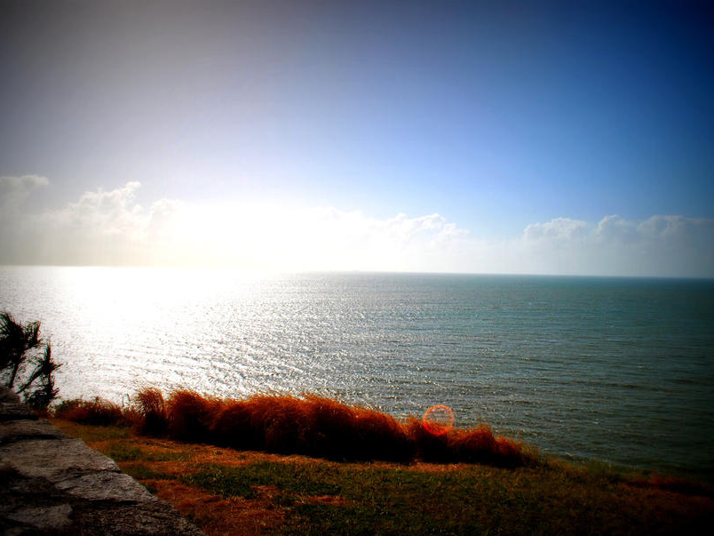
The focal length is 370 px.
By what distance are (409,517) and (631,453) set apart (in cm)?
1936

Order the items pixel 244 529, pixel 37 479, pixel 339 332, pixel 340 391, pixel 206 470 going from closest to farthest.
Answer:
1. pixel 37 479
2. pixel 244 529
3. pixel 206 470
4. pixel 340 391
5. pixel 339 332

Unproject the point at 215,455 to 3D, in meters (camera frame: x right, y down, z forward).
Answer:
(-4.53, 6.01, 11.76)

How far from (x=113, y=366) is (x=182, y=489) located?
43.9 m

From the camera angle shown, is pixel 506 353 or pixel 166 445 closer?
pixel 166 445

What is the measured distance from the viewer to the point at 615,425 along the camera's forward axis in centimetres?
2401

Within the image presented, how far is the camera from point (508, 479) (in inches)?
419

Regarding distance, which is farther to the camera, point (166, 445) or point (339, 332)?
point (339, 332)

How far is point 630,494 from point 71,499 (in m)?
12.9

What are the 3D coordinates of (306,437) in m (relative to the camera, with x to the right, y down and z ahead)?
(-1.79, 6.09, 13.17)

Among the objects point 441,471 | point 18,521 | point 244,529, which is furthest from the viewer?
point 441,471

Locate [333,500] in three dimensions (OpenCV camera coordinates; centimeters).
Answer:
(-52, 516, 815)

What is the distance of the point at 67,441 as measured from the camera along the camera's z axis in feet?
14.1

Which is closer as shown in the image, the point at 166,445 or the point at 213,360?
the point at 166,445

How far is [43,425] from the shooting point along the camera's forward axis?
475 centimetres

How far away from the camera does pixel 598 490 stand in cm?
1026

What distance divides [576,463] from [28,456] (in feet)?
68.9

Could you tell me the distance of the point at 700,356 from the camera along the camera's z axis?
43.2 m

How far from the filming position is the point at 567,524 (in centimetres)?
780

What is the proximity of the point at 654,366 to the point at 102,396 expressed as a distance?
178 feet

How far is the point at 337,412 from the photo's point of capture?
1381 cm

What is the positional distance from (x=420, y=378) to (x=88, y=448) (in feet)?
110

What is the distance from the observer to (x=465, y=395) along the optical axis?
30.1 metres
